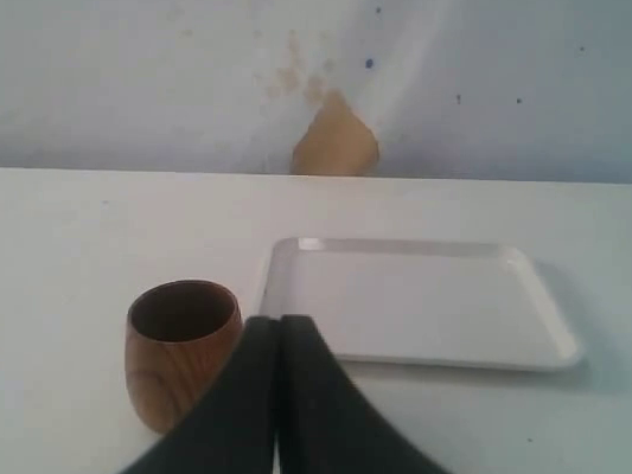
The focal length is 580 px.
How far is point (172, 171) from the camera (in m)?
0.792
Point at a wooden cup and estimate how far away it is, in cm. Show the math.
Location: (182, 345)
Edge pixels: (131, 405), (213, 282)
Size in pixels = √((213 − 131)² + (405 − 282)²) = 148 px
True size ≈ 8.7 cm
Distance = focal length × true size ÷ size in pixels = 580 × 8.7 ÷ 148 = 34.1 cm
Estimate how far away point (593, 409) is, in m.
0.377
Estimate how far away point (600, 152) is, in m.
0.731
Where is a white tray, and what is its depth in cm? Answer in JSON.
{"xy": [419, 302], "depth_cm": 48.4}
